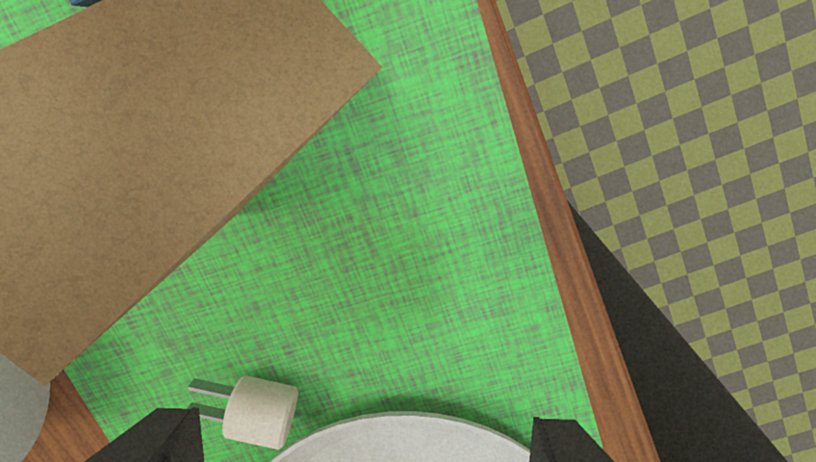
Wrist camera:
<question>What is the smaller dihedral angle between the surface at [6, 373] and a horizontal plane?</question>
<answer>90°</answer>
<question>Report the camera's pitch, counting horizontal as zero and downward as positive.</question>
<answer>70°</answer>
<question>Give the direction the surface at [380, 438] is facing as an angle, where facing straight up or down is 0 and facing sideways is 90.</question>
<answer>0°</answer>
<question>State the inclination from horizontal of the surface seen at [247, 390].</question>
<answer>83°</answer>
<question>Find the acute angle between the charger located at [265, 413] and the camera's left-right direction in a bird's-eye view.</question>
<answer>13°</answer>
